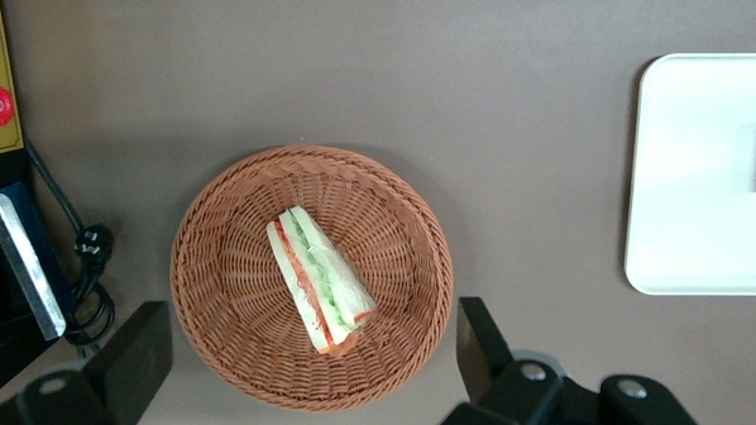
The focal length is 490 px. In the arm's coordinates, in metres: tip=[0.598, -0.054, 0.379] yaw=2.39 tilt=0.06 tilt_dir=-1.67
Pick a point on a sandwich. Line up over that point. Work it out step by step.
Sandwich: at (320, 278)
Spot straight below the gripper: (377, 148)
Error right in the picture ~ -0.054 m
Error up in the picture ~ -0.115 m
Picture right, in the arm's axes = (cos(yaw), sin(yaw)) = (cos(2.39), sin(2.39)) = (-0.731, 0.683)
Picture up, in the arm's axes = (-sin(yaw), cos(yaw)) = (-0.683, -0.731)
Move = error right * picture right + error up * picture up = -0.054 * (-0.731, 0.683) + (-0.115) * (-0.683, -0.731) = (0.118, 0.047) m
Target = tip + move = (0.598, -0.054) + (0.118, 0.047) = (0.716, -0.007) m
Length of the move = sqrt(0.118**2 + 0.047**2) = 0.127 m
Lined up before moving (within 0.02 m)? 0.127 >= 0.02, so no
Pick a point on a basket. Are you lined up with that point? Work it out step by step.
Basket: at (223, 268)
Spot straight below the gripper: (377, 148)
Error right in the picture ~ -0.172 m
Error up in the picture ~ -0.131 m
Picture right, in the arm's axes = (cos(yaw), sin(yaw)) = (cos(2.39), sin(2.39)) = (-0.731, 0.683)
Picture up, in the arm's axes = (-sin(yaw), cos(yaw)) = (-0.683, -0.731)
Move = error right * picture right + error up * picture up = -0.172 * (-0.731, 0.683) + (-0.131) * (-0.683, -0.731) = (0.215, -0.022) m
Target = tip + move = (0.598, -0.054) + (0.215, -0.022) = (0.813, -0.076) m
Length of the move = sqrt(0.215**2 + (-0.022)**2) = 0.216 m
Lined up (within 0.02 m)? 0.216 >= 0.02, so no
